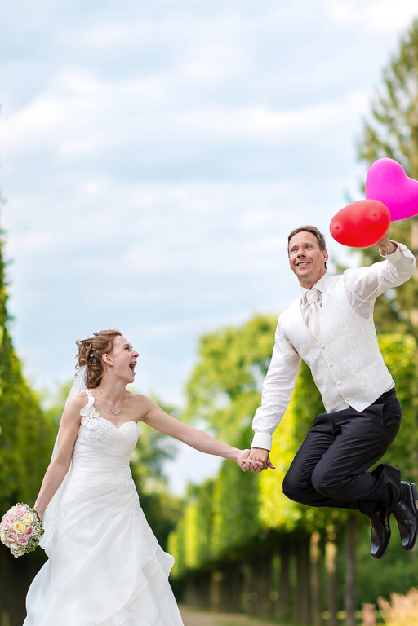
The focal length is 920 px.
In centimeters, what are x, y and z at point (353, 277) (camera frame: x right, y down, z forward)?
(100, -25, 641)

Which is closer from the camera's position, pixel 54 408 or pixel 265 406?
pixel 265 406

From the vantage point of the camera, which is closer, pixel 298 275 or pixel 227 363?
pixel 298 275

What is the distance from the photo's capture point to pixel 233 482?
32.0 m

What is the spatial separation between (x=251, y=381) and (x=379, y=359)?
46.4m

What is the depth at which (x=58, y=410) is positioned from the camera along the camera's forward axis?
39.2 m

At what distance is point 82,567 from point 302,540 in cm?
1930

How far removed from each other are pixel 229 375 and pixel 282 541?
25.8 metres

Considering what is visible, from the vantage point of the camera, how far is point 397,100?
38.6 metres

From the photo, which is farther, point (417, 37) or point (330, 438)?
point (417, 37)

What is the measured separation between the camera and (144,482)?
2713 inches

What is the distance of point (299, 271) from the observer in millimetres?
6575

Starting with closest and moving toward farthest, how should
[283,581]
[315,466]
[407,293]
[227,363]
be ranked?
[315,466] → [283,581] → [407,293] → [227,363]

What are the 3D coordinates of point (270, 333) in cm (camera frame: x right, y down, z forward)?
(343, 116, 5120)

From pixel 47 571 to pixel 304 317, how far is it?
2579mm

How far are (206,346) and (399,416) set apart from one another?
47374 mm

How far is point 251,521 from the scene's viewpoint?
97.1 feet

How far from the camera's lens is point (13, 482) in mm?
19069

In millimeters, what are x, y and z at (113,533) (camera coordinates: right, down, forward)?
(-670, 1554, 6418)

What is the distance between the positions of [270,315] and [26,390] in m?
30.2

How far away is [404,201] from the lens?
21.6 ft

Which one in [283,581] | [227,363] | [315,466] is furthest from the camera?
[227,363]

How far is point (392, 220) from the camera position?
645 cm
